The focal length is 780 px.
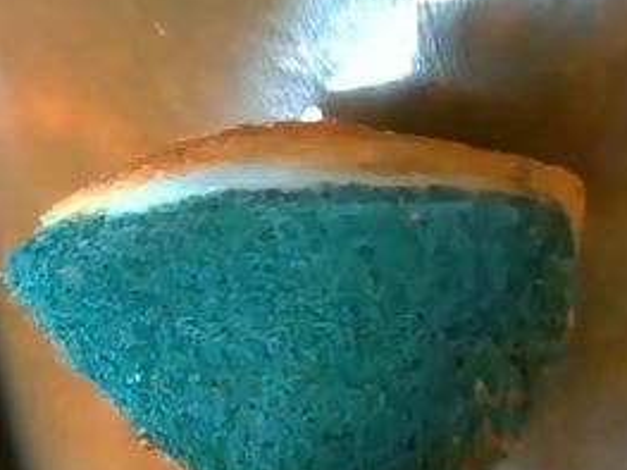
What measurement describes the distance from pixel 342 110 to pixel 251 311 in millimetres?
70

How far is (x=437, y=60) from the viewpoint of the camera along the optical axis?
128mm

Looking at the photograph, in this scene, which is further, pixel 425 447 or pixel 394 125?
pixel 394 125

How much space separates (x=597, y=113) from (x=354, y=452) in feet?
0.26

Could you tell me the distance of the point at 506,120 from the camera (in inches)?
5.03

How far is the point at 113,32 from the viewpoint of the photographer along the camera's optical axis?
139mm

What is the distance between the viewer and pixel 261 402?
0.232 feet

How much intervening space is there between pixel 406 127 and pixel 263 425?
2.89 inches

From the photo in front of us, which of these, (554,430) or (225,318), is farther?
(554,430)

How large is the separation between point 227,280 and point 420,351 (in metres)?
0.02

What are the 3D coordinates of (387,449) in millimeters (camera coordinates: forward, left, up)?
(70, -7, -20)

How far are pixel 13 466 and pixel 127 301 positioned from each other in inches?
4.23

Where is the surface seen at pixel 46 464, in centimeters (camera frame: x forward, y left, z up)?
(16.4, 5.6, -4.8)

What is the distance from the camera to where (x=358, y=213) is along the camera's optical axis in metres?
0.07

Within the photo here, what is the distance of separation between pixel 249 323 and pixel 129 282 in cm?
1.2

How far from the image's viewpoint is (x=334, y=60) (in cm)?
13.2

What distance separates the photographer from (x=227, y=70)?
0.447 ft

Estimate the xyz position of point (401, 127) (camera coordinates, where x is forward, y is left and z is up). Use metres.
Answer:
(0.132, -0.015, 0.018)

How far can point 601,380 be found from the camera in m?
0.14

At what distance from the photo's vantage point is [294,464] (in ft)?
0.23
